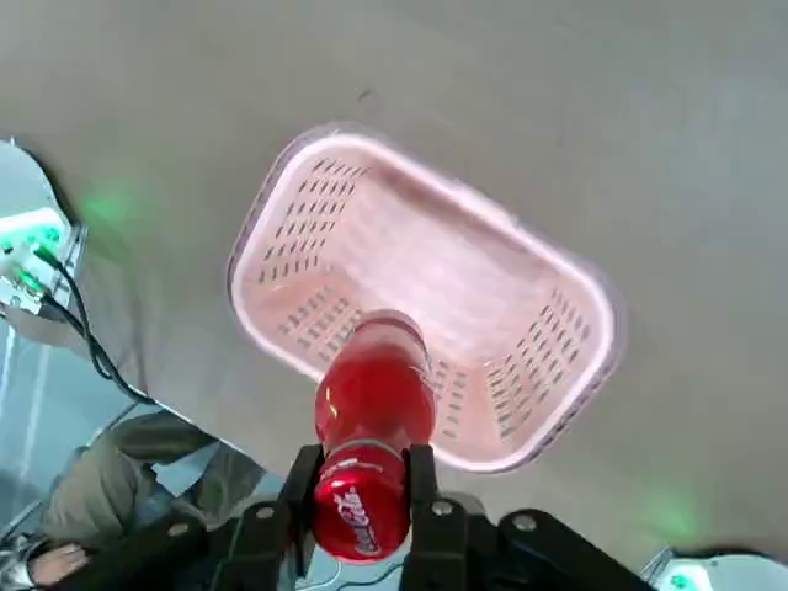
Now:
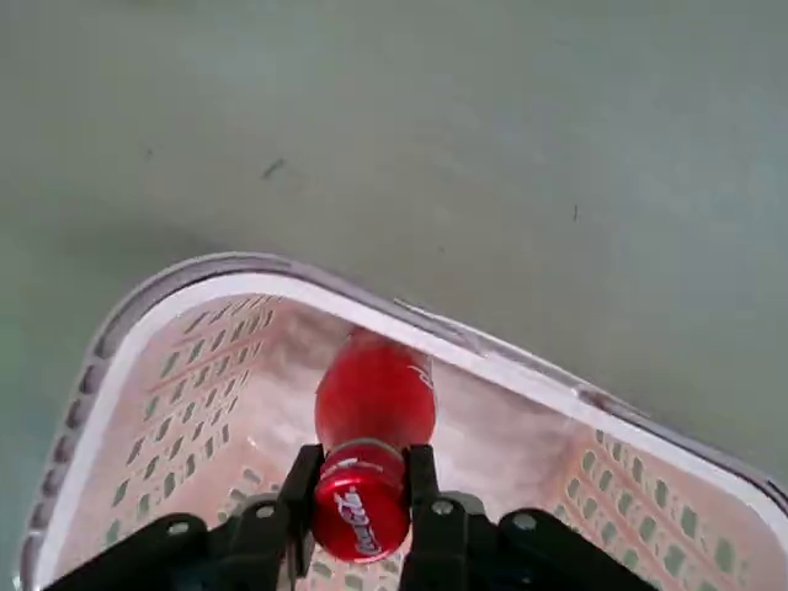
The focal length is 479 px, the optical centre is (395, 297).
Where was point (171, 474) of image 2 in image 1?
[287, 264]
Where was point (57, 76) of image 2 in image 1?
[239, 24]
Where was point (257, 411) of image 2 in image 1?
[335, 253]
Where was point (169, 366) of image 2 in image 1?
[301, 188]
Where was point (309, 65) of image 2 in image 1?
[394, 27]
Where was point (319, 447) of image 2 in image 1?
on the gripper
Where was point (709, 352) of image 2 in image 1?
[643, 249]
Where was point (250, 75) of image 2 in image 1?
[356, 31]
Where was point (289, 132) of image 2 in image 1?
[377, 70]
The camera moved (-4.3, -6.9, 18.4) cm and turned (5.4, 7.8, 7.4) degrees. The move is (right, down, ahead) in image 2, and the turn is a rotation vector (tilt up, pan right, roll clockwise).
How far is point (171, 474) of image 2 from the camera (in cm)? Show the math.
Match in image 1: (287, 264)
Lens distortion: small
Corrected for the turn = (287, 264) rotated by (-5.4, -7.8, -7.4) degrees = (216, 328)
Parallax in y = 328 - 474 = -146 px
Pixels from centre = 328 - 297 = 31 px
Depth = (focal length * move down - pixels from centre * move ahead) / parallax = (479 * (-6.9) - 31 * 18.4) / (-146) = (-3305.1 - 570.4) / (-146) = -3875.5 / (-146) = 26.5 cm
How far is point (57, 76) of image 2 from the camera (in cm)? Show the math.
Match in image 1: (239, 24)
Lens distortion: small
Corrected for the turn = (239, 24) rotated by (-5.4, -7.8, -7.4) degrees = (140, 93)
Parallax in x = 140 - 57 = 83 px
Pixels from centre = 140 - 395 = -255 px
Depth = (focal length * move right - pixels from centre * move ahead) / parallax = (479 * (-4.3) - (-255) * 18.4) / 83 = (-2059.7 - (-4692)) / 83 = 2632.3 / 83 = 31.7 cm
